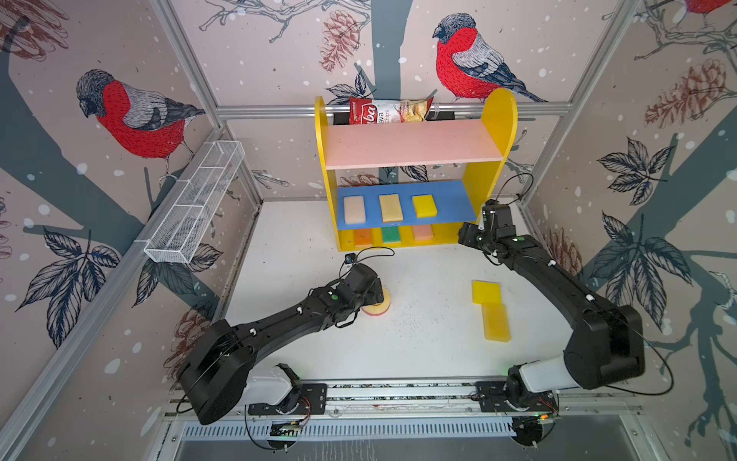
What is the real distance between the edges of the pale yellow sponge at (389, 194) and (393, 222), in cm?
11.5
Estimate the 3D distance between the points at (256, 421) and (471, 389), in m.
0.577
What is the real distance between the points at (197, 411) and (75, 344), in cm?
28.7
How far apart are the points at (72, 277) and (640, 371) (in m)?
1.000
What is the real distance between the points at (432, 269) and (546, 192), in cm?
61.5
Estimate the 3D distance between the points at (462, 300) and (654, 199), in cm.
56.4
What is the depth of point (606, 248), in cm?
81.8
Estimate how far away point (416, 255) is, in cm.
105.3
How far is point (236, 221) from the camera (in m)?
1.165
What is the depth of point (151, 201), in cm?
70.8
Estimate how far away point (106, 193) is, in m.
0.593
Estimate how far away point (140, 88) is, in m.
0.674
